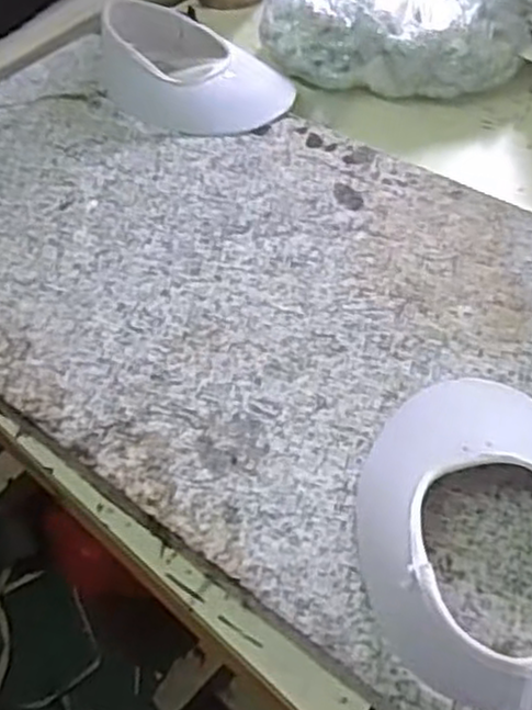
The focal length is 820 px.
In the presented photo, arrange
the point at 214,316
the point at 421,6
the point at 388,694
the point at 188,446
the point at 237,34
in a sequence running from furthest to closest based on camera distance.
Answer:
the point at 237,34, the point at 421,6, the point at 214,316, the point at 188,446, the point at 388,694

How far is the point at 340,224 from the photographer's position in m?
0.527

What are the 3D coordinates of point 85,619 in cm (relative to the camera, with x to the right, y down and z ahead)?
(-23.9, 34.8, 116.1)

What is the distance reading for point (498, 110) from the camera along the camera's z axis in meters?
0.629

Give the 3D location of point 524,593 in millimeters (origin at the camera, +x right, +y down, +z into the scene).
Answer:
(115, 103, 366)

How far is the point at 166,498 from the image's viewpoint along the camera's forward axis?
16.36 inches

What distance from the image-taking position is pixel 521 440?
38.3cm

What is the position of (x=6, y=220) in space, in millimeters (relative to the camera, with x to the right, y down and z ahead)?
(-175, -94, 560)

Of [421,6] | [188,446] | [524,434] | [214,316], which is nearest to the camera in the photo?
[524,434]

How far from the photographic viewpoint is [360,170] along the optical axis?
0.558 metres

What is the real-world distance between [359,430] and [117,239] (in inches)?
8.51

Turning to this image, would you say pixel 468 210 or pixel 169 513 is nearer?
pixel 169 513

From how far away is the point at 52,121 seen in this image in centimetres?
63.0

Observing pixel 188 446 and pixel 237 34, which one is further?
pixel 237 34

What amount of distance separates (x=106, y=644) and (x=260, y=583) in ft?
2.732

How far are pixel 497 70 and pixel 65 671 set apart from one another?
927 millimetres

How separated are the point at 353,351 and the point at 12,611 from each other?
888mm

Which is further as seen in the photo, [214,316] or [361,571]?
[214,316]

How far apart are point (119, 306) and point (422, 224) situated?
19.9 cm

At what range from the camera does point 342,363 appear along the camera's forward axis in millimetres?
456

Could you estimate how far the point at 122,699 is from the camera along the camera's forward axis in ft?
3.620

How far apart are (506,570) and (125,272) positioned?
0.286 meters

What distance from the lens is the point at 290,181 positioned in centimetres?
55.9
